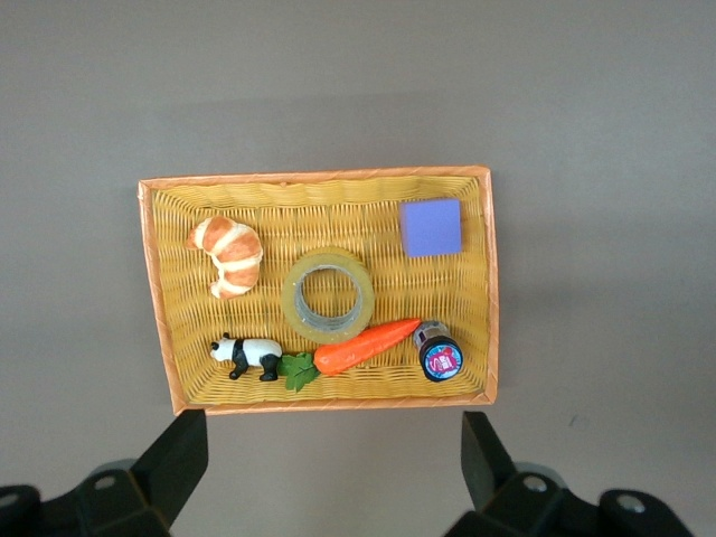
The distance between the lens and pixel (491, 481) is 11.5 cm.
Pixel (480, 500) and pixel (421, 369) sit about 44.9 cm from each other.
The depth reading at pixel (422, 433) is 60.3 cm.
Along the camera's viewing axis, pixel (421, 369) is 56.6 cm out.
